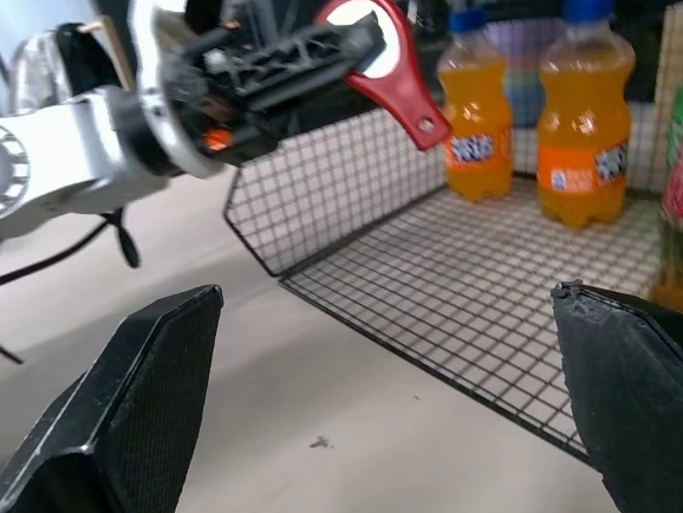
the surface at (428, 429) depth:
21.6 cm
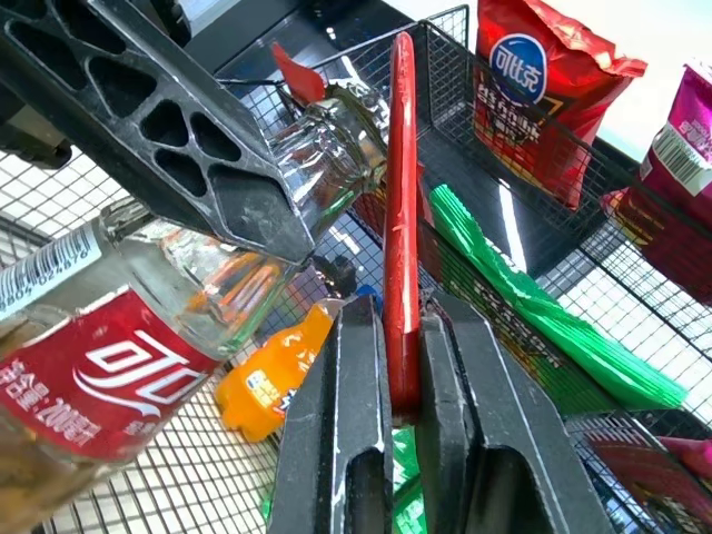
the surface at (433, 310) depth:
8.7 cm
